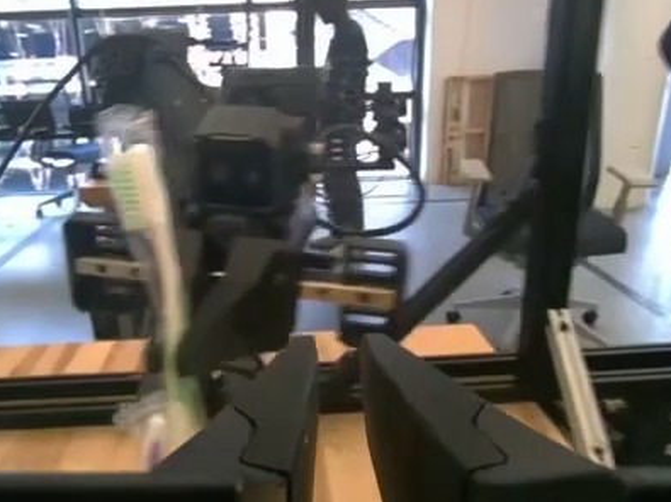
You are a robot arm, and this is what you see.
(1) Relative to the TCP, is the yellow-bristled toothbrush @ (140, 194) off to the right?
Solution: no
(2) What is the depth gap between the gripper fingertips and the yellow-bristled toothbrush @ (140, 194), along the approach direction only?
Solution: approximately 0.096 m
